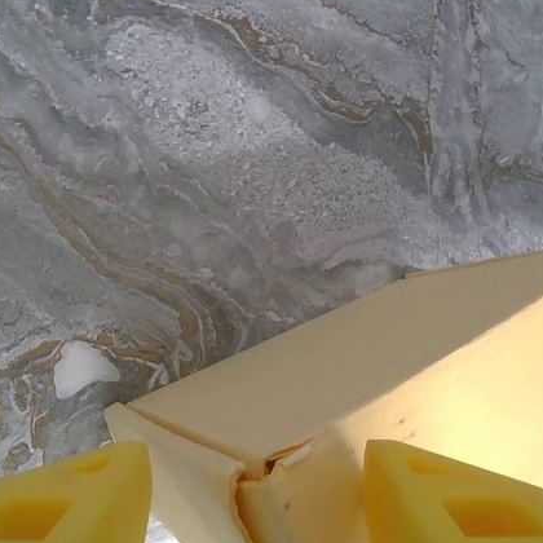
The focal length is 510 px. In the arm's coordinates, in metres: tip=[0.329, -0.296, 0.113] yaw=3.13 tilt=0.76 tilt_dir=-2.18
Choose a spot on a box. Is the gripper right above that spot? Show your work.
Box: pixel (410, 356)
Going straight down, the gripper lands at: (255, 469)
Offset right in the image ≈ 0.046 m
Offset up in the image ≈ 0.022 m
Image right, in the arm's axes = (cos(yaw), sin(yaw)) = (cos(3.13), sin(3.13)) = (-1.000, 0.012)
Image up, in the arm's axes = (-sin(yaw), cos(yaw)) = (-0.012, -1.000)
Move = offset right × image right + offset up × image up = 0.046 × (-1.000, 0.012) + 0.022 × (-0.012, -1.000) = (-0.046, -0.021) m
Goal = tip + move = (0.329, -0.296) + (-0.046, -0.021) = (0.283, -0.317) m
Distance to move = √((-0.046)² + (-0.021)²) = 0.051 m
Lined up (within 0.02 m)? 0.051 ≥ 0.02, so no
